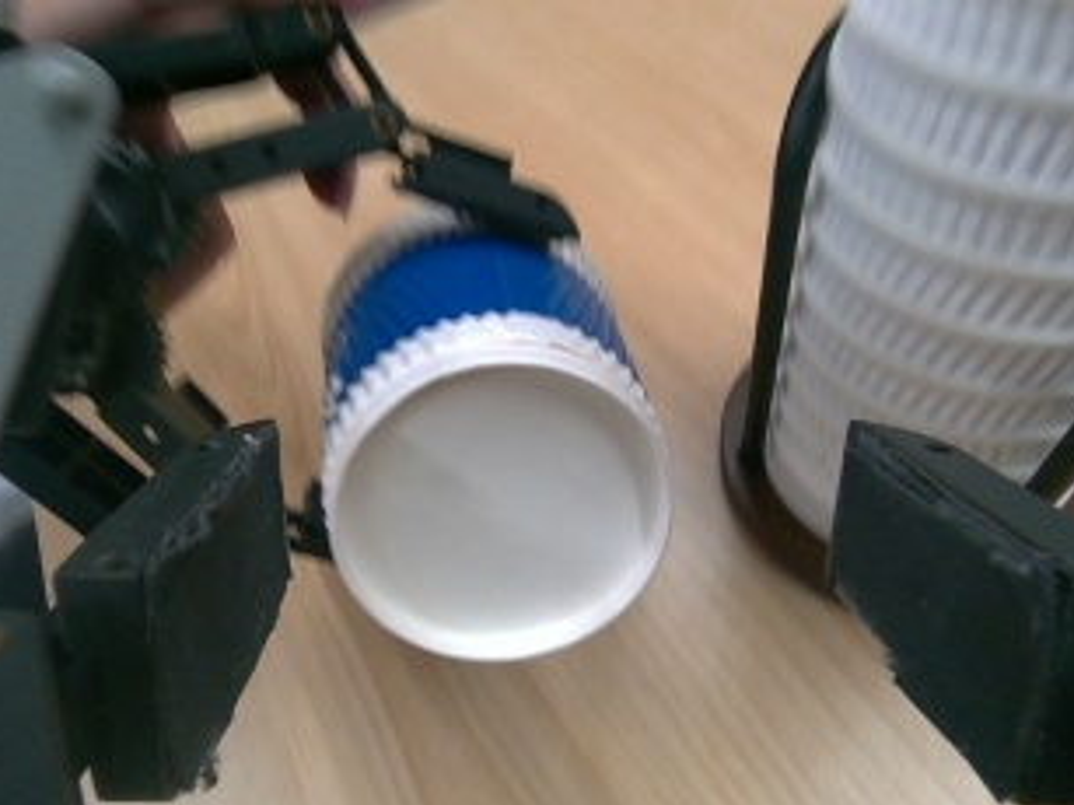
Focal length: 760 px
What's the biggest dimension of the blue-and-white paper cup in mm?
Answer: I make the blue-and-white paper cup about 83 mm.
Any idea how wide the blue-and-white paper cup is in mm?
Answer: It's about 56 mm across.
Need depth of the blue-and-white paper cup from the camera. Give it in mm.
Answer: It's roughly 129 mm from the lens.
